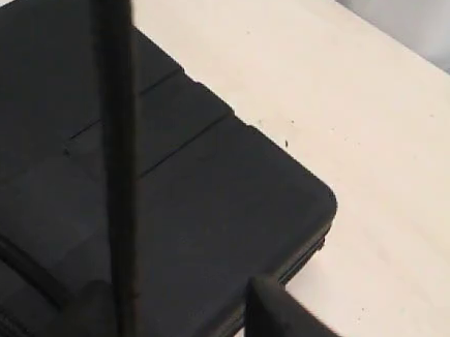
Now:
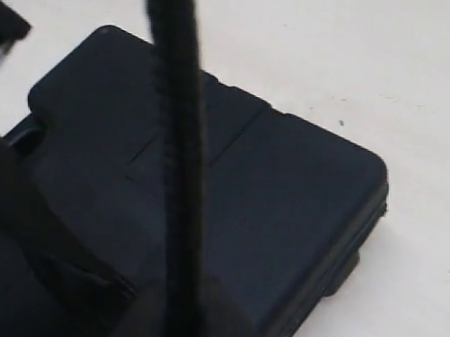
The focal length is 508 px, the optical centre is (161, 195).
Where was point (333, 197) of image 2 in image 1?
[283, 224]
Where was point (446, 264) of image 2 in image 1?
[361, 307]
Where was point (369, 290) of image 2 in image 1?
hidden
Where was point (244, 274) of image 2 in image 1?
[180, 288]
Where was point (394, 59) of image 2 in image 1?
[345, 95]
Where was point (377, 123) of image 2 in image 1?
[319, 154]
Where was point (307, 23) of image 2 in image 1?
[270, 36]
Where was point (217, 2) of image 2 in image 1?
out of view
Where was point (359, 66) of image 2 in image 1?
[312, 93]
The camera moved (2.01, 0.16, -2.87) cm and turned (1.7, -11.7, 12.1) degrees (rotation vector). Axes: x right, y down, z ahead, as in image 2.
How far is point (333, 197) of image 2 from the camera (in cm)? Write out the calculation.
Same point in image 1: (283, 224)
Lens distortion: small
With the camera's turn undone = (283, 224) rotated by (-1.7, 11.7, -12.1) degrees = (405, 202)
Shift in x = 405 - 333 = 72 px
Pixels from centre = 405 - 161 = 244 px
Depth = (focal length × move right - pixels from centre × move ahead) / shift = (508 × 2.01 - 244 × (-2.87)) / 72 = (1021.08 - (-700.28)) / 72 = 1721.36 / 72 = 23.9 cm
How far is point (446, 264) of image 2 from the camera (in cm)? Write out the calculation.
Same point in image 1: (361, 307)
Lens distortion: small
With the camera's turn undone = (361, 307) rotated by (-1.7, 11.7, -12.1) degrees = (519, 275)
Shift in x = 519 - 446 = 73 px
Pixels from centre = 519 - 161 = 358 px
Depth = (focal length × move right - pixels from centre × move ahead) / shift = (508 × 2.01 - 358 × (-2.87)) / 73 = (1021.08 - (-1027.46)) / 73 = 2048.54 / 73 = 28.1 cm
